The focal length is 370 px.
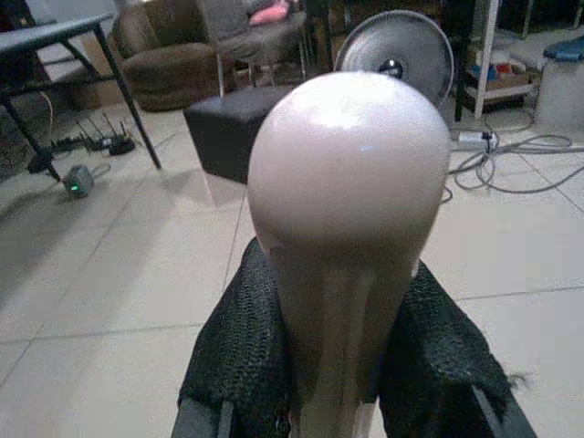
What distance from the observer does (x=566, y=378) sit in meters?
0.683

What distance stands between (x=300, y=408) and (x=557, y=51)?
159.6 cm

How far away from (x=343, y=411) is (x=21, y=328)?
46.25 inches

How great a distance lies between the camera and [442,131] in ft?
0.202

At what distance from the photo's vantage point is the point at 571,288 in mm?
823

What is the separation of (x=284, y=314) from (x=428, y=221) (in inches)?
1.13

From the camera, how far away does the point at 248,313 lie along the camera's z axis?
0.062 metres

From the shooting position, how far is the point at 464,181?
3.905ft

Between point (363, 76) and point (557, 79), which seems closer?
point (363, 76)

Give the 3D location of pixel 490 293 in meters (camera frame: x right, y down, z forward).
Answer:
(0.442, 0.163, 0.840)

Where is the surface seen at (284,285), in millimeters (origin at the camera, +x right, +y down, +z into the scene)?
(-2, 10, 60)

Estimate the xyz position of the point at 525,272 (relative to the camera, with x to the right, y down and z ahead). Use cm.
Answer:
(54.0, 11.9, 87.0)

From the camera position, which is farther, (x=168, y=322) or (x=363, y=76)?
(x=168, y=322)

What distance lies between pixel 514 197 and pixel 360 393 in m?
1.206

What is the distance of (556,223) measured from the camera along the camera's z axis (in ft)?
3.215

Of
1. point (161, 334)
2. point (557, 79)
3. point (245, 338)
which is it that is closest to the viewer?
point (245, 338)

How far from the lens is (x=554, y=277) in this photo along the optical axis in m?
0.849

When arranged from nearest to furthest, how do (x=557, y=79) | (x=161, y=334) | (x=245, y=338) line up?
1. (x=245, y=338)
2. (x=161, y=334)
3. (x=557, y=79)

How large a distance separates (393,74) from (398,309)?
134.3cm

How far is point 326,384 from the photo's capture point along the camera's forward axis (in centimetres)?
6.6

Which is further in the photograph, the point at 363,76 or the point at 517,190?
the point at 517,190

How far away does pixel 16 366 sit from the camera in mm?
872

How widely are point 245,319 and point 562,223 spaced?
116.2 cm
